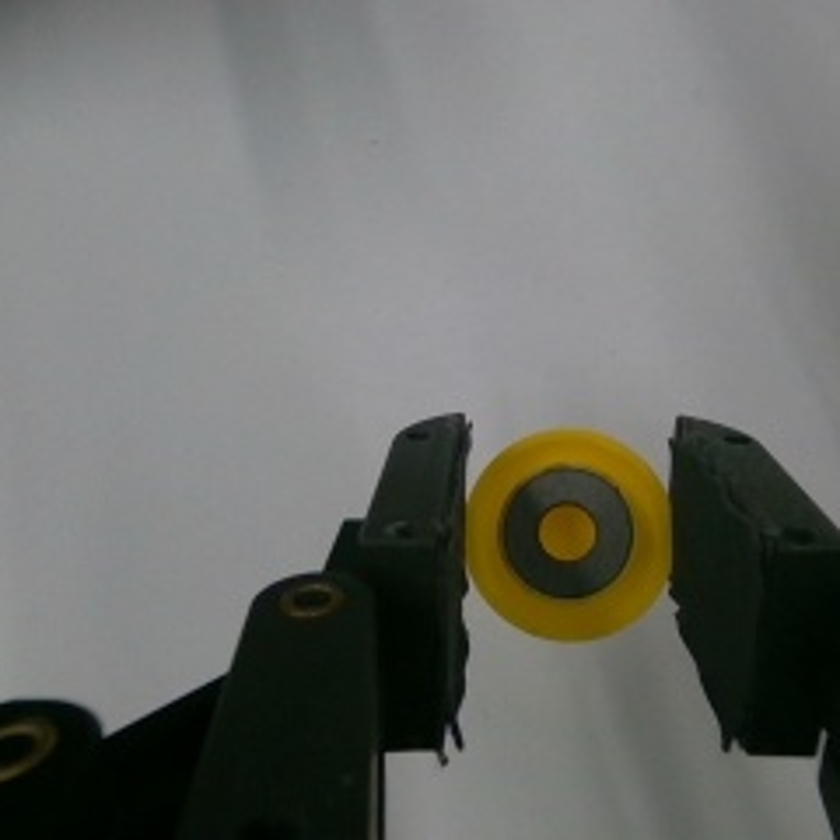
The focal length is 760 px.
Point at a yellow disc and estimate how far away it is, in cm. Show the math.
Location: (568, 621)
Endpoints: (568, 432), (568, 638)
Size in pixels = 638 - 432 = 206 px
Real size: about 2.3 cm
Depth = focal length * real size / size in pixels = 760 * 2.3 / 206 = 8.5 cm
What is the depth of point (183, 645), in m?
0.160
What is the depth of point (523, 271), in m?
0.181
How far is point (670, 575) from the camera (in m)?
0.092
